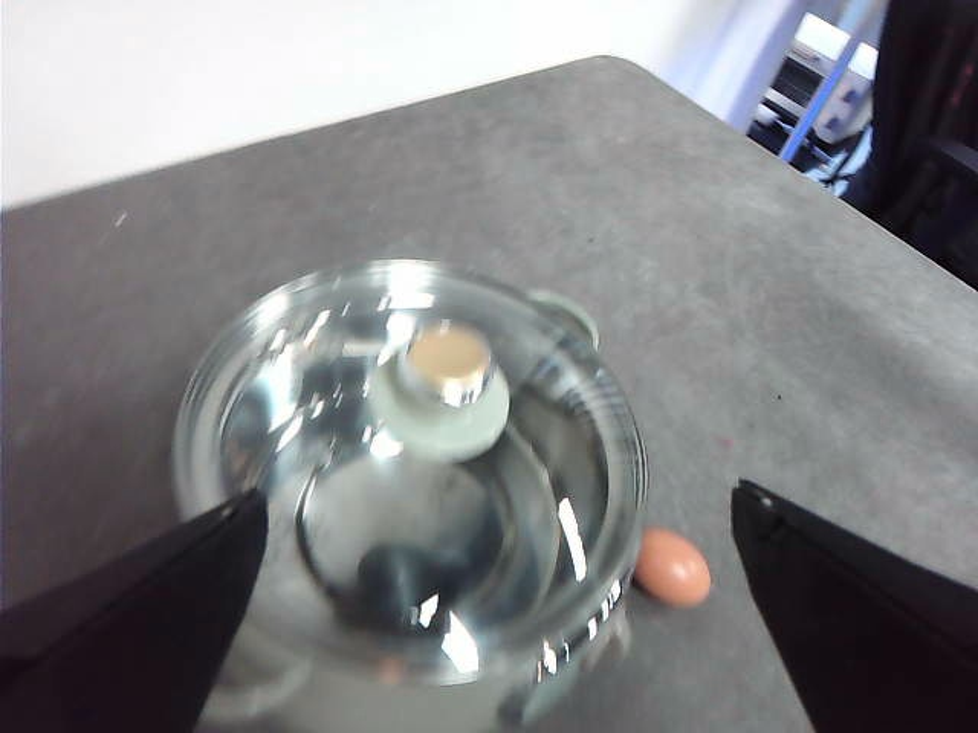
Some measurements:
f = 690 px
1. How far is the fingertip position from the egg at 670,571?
14.2 inches
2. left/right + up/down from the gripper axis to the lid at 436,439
left 1.2 inches; down 2.9 inches
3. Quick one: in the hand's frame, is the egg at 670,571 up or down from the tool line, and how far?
down 8.5 inches
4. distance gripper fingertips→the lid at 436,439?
7.7 inches
